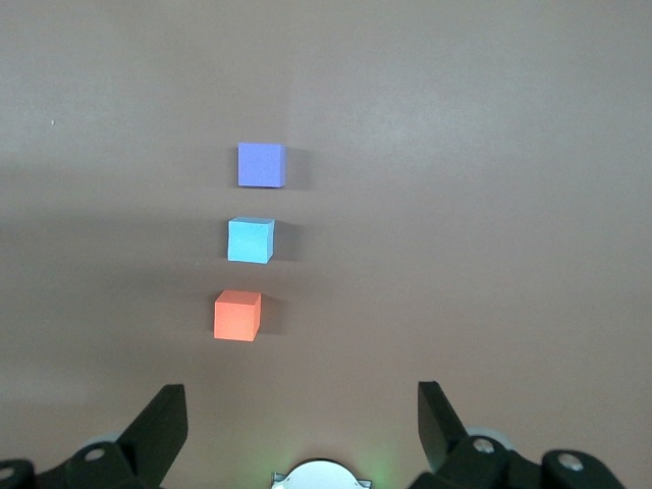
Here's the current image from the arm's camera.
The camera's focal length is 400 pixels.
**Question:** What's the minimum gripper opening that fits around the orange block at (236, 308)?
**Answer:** approximately 0.067 m

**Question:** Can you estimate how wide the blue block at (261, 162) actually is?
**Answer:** approximately 0.066 m

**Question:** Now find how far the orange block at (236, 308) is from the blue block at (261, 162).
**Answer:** approximately 0.224 m

